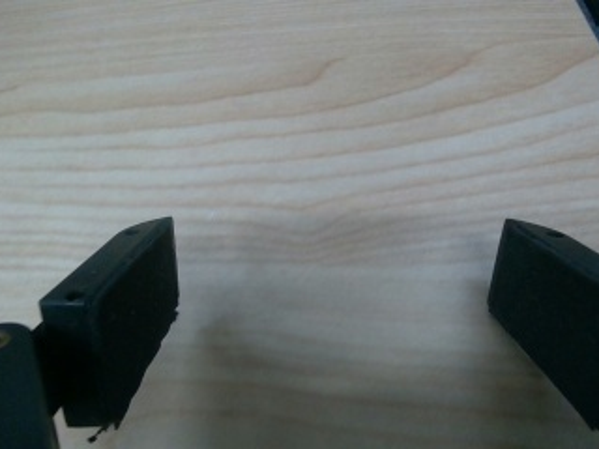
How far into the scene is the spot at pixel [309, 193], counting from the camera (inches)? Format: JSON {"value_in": 5.0}
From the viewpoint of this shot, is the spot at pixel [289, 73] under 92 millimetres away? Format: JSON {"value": false}
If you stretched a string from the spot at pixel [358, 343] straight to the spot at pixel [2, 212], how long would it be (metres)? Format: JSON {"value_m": 0.126}
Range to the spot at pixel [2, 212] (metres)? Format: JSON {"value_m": 0.136}
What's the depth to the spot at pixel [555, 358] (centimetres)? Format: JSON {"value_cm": 7.4}
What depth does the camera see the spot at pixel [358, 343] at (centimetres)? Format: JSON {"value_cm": 10.3}
